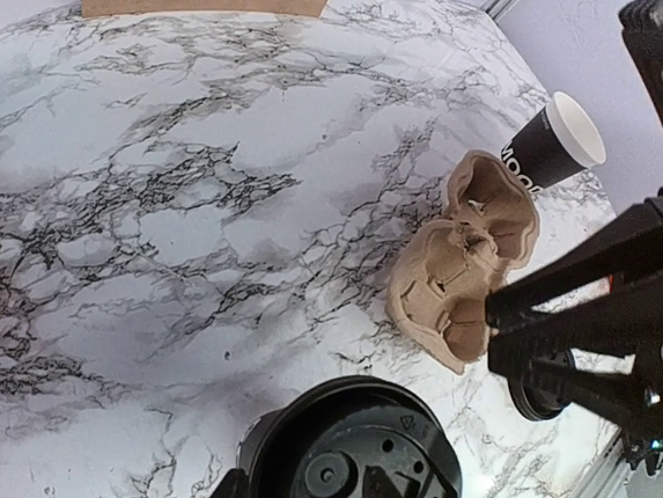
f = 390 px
is the robot hand on the right or left of the marble at (196, 191) in this shot? -> right
Which way sideways should the brown cardboard cup carrier at (458, 258) move so that it sits halfway across the photo horizontally? -> left
I need the gripper to get closer to the marble at (196, 191). In the image, should it go down or up? -> up
